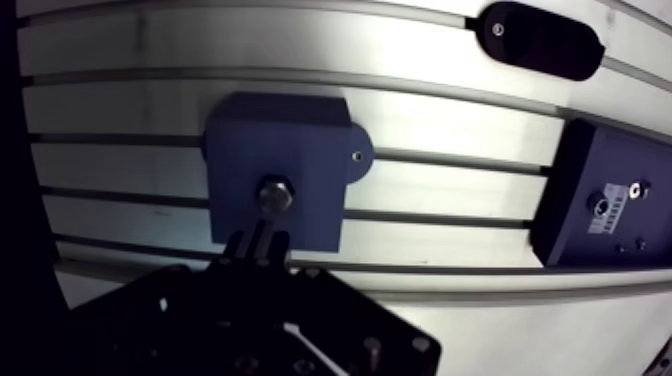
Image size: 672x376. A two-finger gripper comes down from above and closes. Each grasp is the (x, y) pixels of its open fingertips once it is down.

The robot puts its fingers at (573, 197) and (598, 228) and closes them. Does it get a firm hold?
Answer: No

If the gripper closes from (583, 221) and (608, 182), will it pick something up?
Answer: Yes

